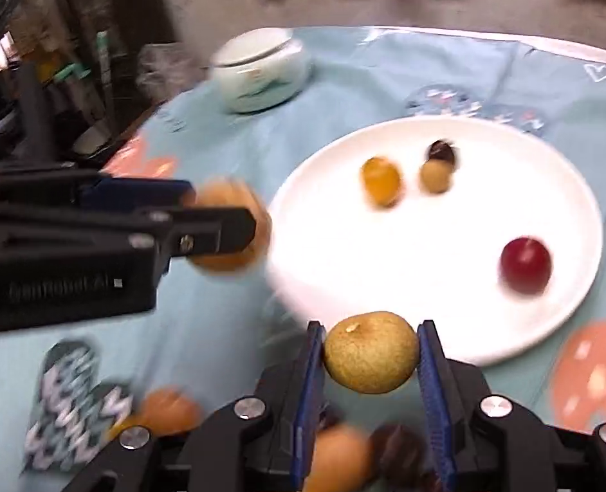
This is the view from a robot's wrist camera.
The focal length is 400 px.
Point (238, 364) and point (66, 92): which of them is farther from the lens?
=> Point (66, 92).
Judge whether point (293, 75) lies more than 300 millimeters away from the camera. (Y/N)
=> Y.
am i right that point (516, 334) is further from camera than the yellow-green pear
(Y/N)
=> Y.
